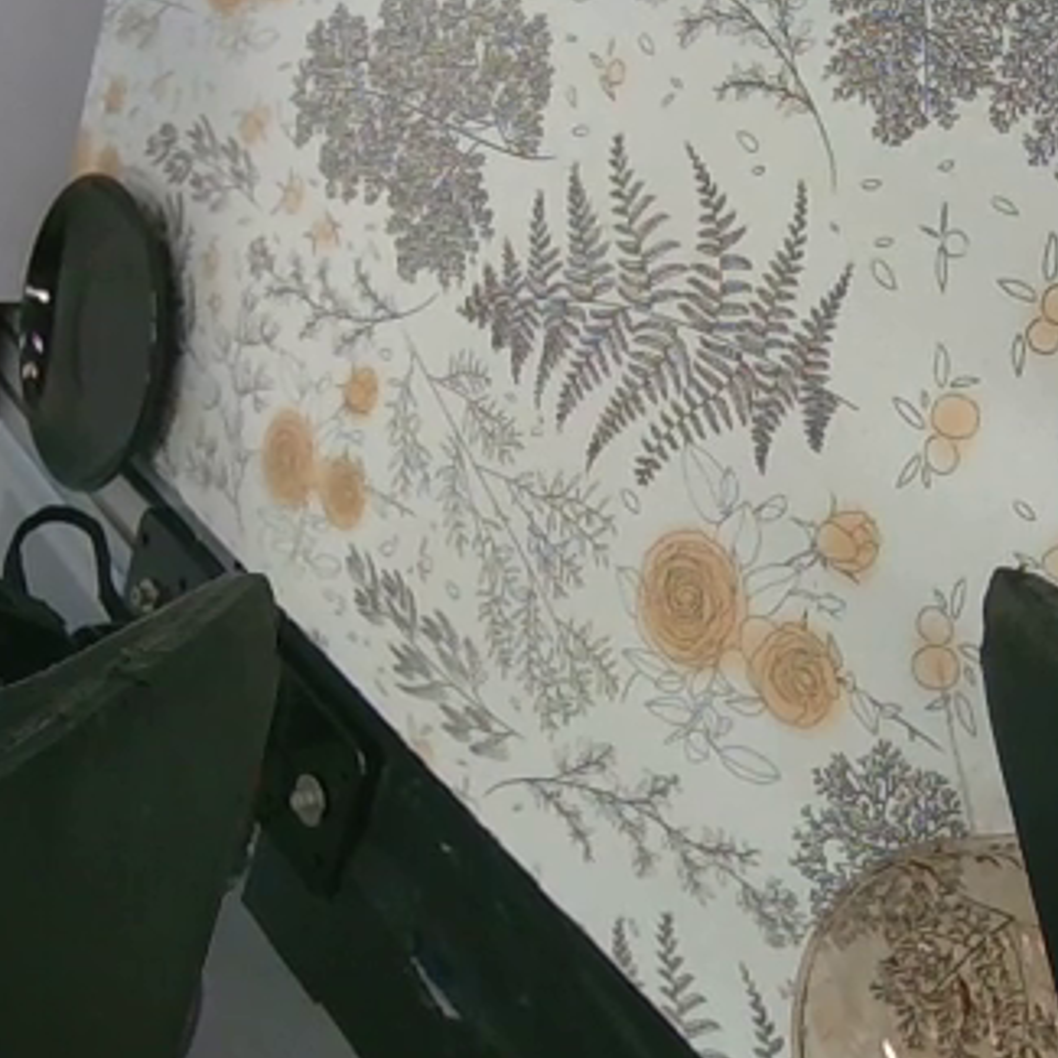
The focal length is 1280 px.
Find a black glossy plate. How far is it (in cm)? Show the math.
Location: (99, 281)
Endpoints: (97, 177), (97, 486)
Size in the image = 486 − 177 = 309 px
Actual size ≈ 14.4 cm
Depth = focal length × actual size / size in the image = 1280 × 14.4 / 309 = 59.7 cm
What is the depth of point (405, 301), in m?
0.460
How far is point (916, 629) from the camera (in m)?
0.314
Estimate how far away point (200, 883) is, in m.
0.123
